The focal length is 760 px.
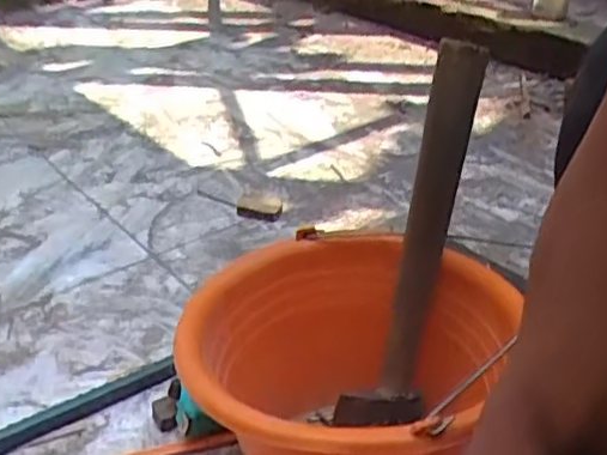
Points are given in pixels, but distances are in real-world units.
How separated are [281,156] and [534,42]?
48.4 cm

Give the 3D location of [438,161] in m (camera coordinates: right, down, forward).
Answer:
(0.102, -0.050, 0.579)

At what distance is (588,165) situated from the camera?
0.28m

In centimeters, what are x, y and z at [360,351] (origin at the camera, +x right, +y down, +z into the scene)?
(5.3, 11.4, 70.1)

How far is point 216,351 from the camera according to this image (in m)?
0.60

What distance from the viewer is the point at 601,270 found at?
274 millimetres

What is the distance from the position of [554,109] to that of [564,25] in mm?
180

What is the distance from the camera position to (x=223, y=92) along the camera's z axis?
4.009 feet

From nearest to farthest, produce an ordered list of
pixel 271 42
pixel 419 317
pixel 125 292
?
pixel 419 317 < pixel 125 292 < pixel 271 42

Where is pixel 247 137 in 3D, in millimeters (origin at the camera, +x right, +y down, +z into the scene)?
(-83, -132, 1111)

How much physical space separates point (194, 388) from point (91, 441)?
0.793 feet

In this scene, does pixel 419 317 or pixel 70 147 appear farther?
pixel 70 147

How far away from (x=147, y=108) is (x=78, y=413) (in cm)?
63.5

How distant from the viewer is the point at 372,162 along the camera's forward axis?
1.05 metres

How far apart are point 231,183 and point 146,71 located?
363 millimetres

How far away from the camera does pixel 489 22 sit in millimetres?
1378

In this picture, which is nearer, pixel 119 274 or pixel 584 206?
pixel 584 206

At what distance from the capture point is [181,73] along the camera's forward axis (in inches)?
51.47

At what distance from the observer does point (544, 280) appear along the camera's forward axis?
298mm

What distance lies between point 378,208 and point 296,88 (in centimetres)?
34.8

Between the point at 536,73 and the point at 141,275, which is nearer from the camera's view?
the point at 141,275

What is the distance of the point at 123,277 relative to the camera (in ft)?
2.93

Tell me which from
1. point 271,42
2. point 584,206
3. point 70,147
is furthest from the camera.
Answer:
point 271,42
